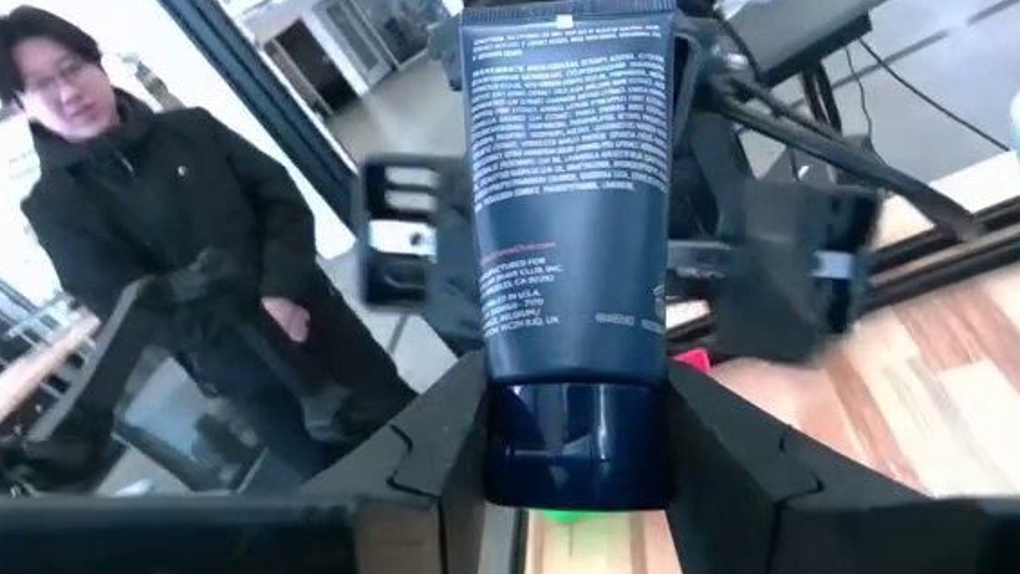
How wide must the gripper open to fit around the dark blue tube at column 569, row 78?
Around 3.2 centimetres.

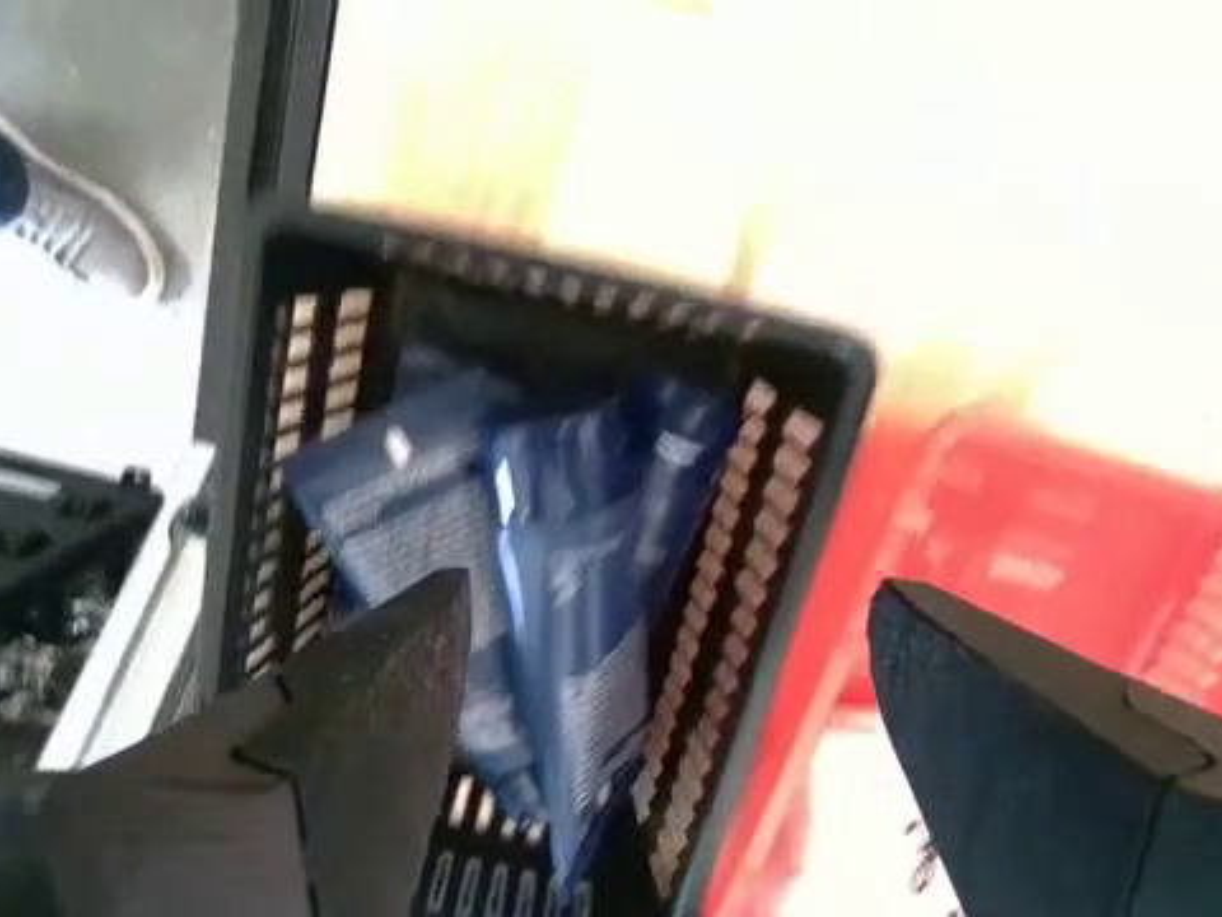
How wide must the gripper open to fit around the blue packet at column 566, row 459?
Around 2.9 centimetres.

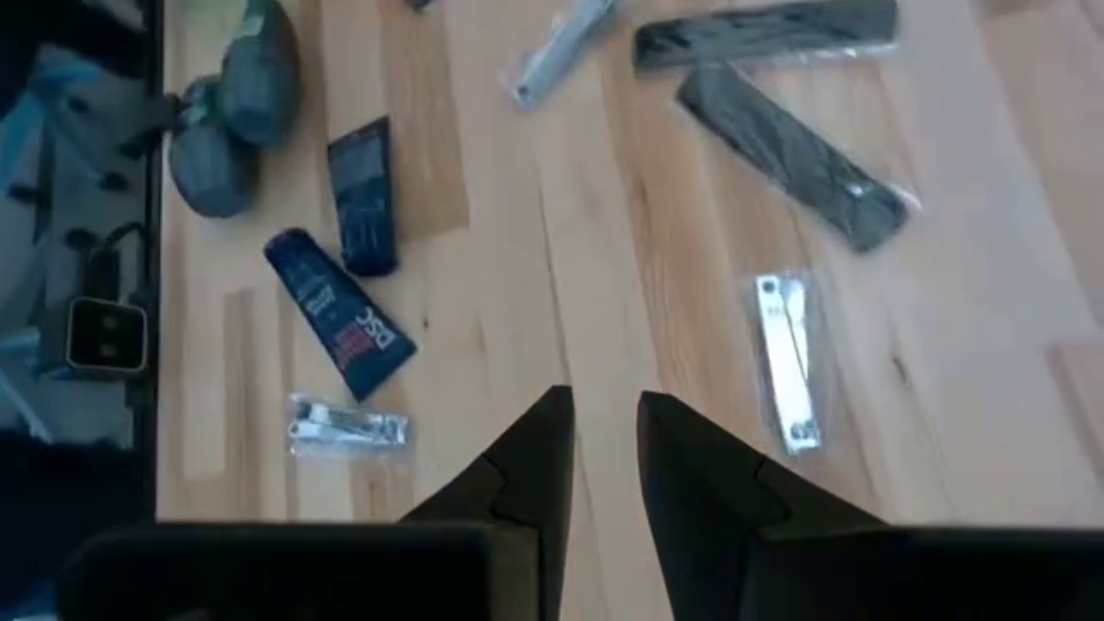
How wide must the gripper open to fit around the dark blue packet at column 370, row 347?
Around 3.4 centimetres.

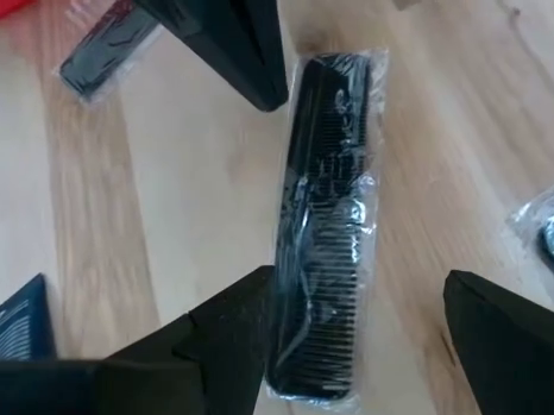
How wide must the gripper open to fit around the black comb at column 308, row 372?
Around 3.0 centimetres.

